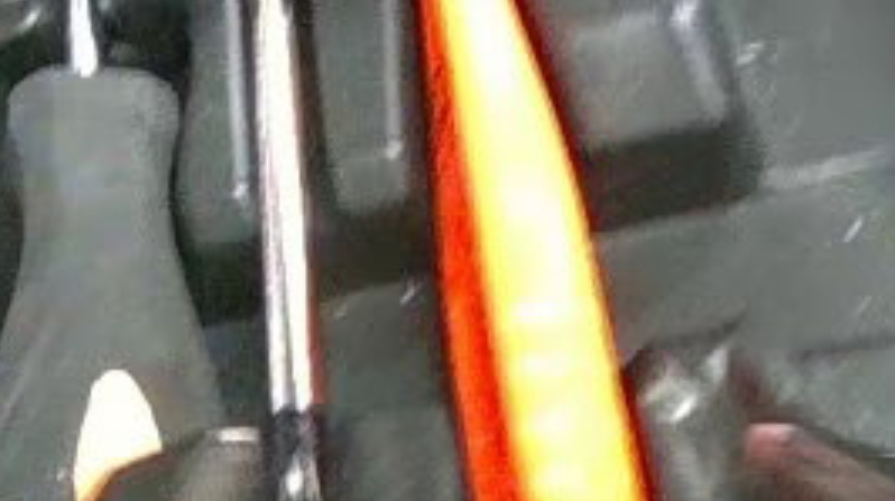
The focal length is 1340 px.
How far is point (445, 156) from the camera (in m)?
0.122
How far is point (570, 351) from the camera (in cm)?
10.8
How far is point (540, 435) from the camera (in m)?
0.105
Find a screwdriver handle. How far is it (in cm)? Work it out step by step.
Location: (105, 361)
Opposite edges: (8, 316), (196, 316)
Apparent size = 196 - 8 = 188 px
Physical size ≈ 1.7 cm
Distance = focal length * physical size / apparent size = 1340 * 1.7 / 188 = 12.1 cm
